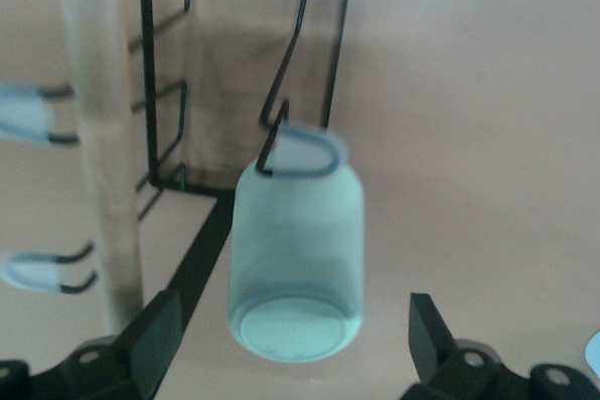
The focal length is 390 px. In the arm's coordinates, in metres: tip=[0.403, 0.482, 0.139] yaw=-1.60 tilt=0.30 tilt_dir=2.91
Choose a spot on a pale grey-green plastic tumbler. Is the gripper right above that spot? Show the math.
Pale grey-green plastic tumbler: at (298, 218)
Going straight down, the gripper lands at: (299, 297)
Error right in the picture ~ -0.003 m
Error up in the picture ~ 0.020 m
Picture right, in the arm's axes = (cos(yaw), sin(yaw)) = (cos(-1.60), sin(-1.60)) = (-0.029, -1.000)
Picture up, in the arm's axes = (-sin(yaw), cos(yaw)) = (1.000, -0.029)
Move = error right * picture right + error up * picture up = -0.003 * (-0.029, -1.000) + 0.020 * (1.000, -0.029) = (0.020, 0.002) m
Target = tip + move = (0.403, 0.482) + (0.020, 0.002) = (0.423, 0.484) m
Distance to move = sqrt(0.020**2 + 0.002**2) = 0.02010 m
Lined up (within 0.02 m)? 0.02010 >= 0.02, so no
